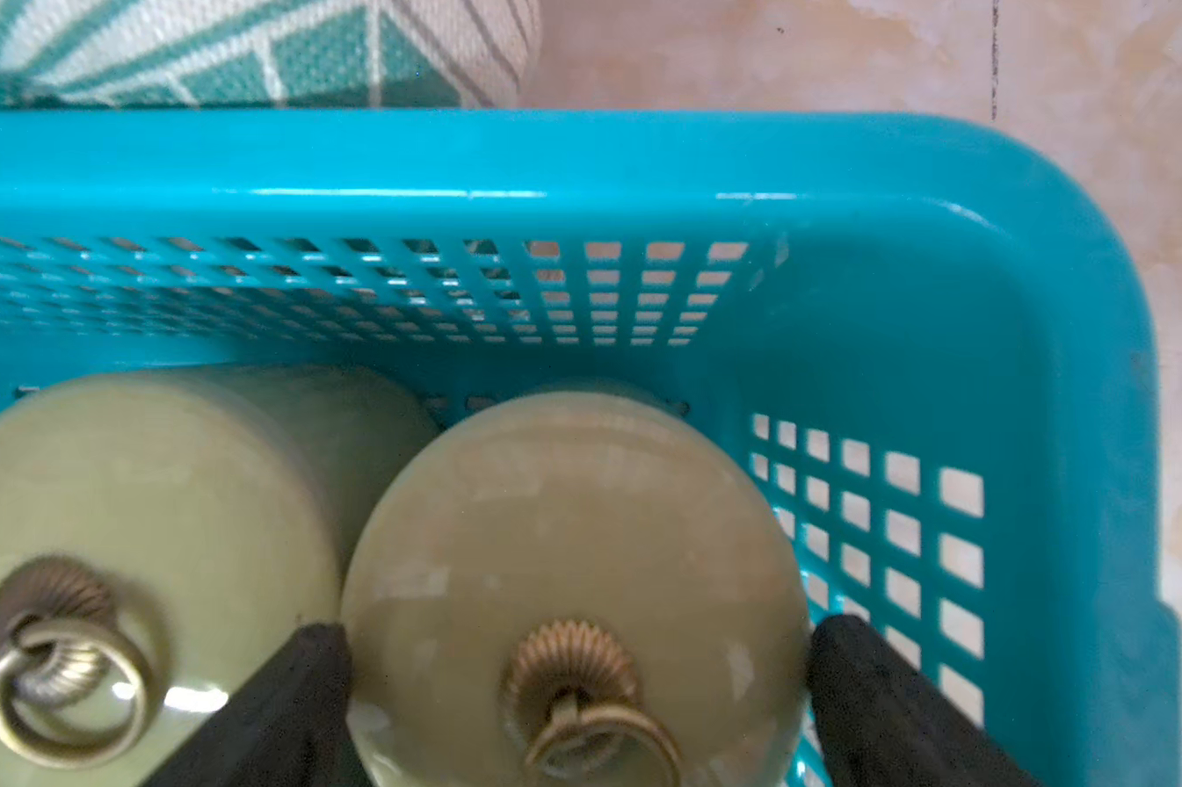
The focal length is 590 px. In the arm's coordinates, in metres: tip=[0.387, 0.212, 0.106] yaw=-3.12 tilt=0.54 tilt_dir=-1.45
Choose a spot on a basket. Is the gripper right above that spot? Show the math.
Basket: pixel (454, 169)
Going straight down, the gripper lands at: (572, 670)
Offset right in the picture: about -0.015 m
Offset up in the picture: about 0.071 m
Picture right, in the arm's axes = (cos(yaw), sin(yaw)) = (cos(-3.12), sin(-3.12)) = (-1.000, -0.022)
Picture up, in the arm's axes = (-sin(yaw), cos(yaw)) = (0.022, -1.000)
Move = offset right * picture right + offset up * picture up = -0.015 * (-1.000, -0.022) + 0.071 * (0.022, -1.000) = (0.017, -0.071) m
New position = tip + move = (0.387, 0.212) + (0.017, -0.071) = (0.404, 0.141) m
Length of the move = sqrt(0.017^2 + (-0.071)^2) = 0.073 m
Lined up (within 0.02 m)? 0.073 >= 0.02, so no
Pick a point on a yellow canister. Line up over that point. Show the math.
Yellow canister: pixel (571, 526)
Going straight down, the gripper lands at: (572, 670)
Offset right in the picture: about 0.000 m
Offset up in the picture: about 0.022 m
Picture right, in the arm's axes = (cos(yaw), sin(yaw)) = (cos(-3.12), sin(-3.12)) = (-1.000, -0.022)
Picture up, in the arm's axes = (-sin(yaw), cos(yaw)) = (0.022, -1.000)
Move = offset right * picture right + offset up * picture up = 0.000 * (-1.000, -0.022) + 0.022 * (0.022, -1.000) = (0.000, -0.022) m
New position = tip + move = (0.387, 0.212) + (0.000, -0.022) = (0.387, 0.190) m
Length of the move = sqrt(0.000^2 + (-0.022)^2) = 0.022 m
Already lined up (within 0.02 m)? 0.022 >= 0.02, so no
